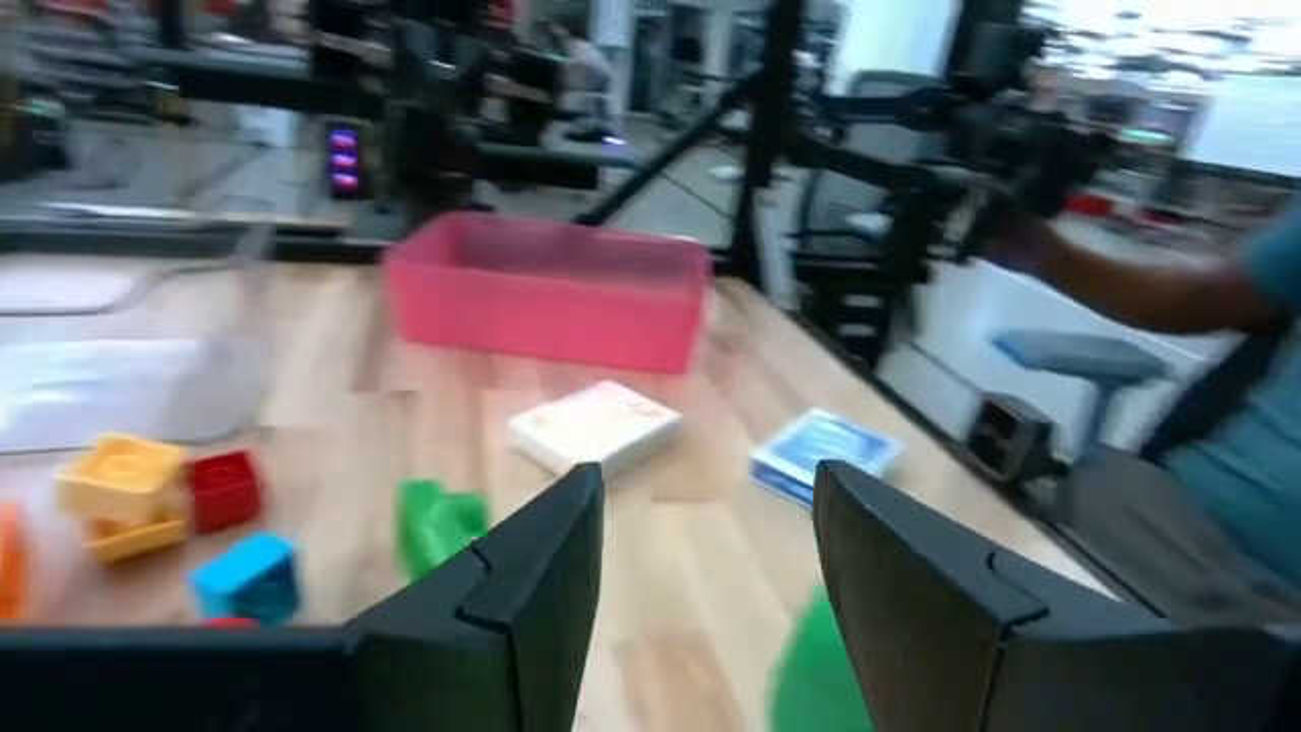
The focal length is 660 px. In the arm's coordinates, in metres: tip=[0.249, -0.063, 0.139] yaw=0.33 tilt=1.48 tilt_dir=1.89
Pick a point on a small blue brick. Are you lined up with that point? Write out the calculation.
Small blue brick: at (246, 582)
Where the gripper would land, going straight down: below the image
Offset right in the image ≈ -0.148 m
Offset up in the image ≈ 0.096 m
Image right, in the arm's axes = (cos(yaw), sin(yaw)) = (cos(0.33), sin(0.33)) = (0.946, 0.324)
Image up, in the arm's axes = (-sin(yaw), cos(yaw)) = (-0.324, 0.946)
Move = offset right × image right + offset up × image up = -0.148 × (0.946, 0.324) + 0.096 × (-0.324, 0.946) = (-0.171, 0.043) m
New position = tip + move = (0.249, -0.063) + (-0.171, 0.043) = (0.078, -0.020) m
Length of the move = √((-0.171)² + 0.043²) = 0.176 m
Lined up (within 0.02 m)? 0.176 ≥ 0.02, so no
